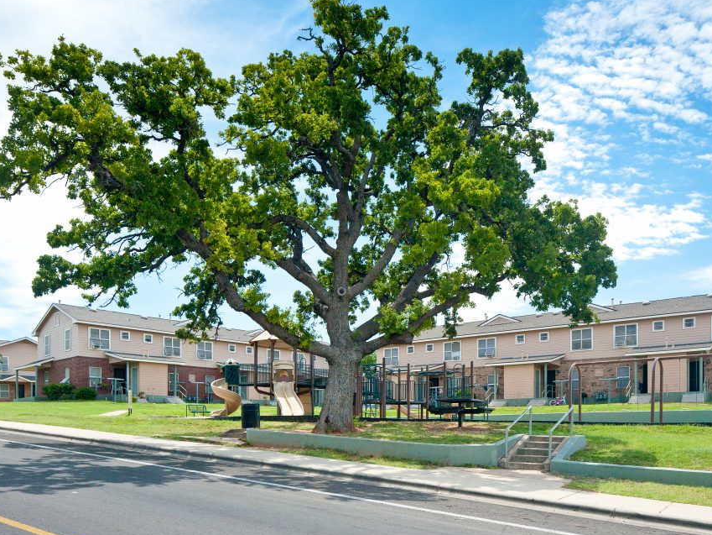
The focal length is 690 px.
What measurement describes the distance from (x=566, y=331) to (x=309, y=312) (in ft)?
89.9

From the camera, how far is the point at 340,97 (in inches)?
862

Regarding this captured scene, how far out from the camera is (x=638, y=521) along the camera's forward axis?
11.2 metres

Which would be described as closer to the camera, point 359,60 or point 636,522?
point 636,522

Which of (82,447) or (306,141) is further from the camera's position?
(306,141)

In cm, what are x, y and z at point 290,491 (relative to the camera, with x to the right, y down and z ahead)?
(-122, 418, 1287)

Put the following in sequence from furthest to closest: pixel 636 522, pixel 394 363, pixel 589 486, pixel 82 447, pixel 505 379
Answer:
pixel 394 363 > pixel 505 379 > pixel 82 447 > pixel 589 486 > pixel 636 522

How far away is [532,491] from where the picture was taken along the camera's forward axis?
13250mm

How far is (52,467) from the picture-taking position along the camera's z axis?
14.8 m

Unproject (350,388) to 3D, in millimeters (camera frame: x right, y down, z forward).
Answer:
(-196, 4083, 23288)

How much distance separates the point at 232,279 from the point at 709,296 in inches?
1227

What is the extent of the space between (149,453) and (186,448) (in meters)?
0.97

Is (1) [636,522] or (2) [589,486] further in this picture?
(2) [589,486]

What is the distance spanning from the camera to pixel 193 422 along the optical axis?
28412 mm

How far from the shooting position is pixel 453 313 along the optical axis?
2747 cm

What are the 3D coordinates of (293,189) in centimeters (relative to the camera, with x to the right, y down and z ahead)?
(-237, -294, 2601)

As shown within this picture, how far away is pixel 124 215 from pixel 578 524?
17987 mm

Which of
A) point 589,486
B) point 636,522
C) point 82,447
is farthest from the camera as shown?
point 82,447

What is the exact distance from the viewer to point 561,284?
22.4 metres

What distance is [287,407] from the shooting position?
2937cm

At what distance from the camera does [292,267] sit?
24.2 meters

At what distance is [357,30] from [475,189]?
276 inches

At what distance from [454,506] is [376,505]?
4.65 feet
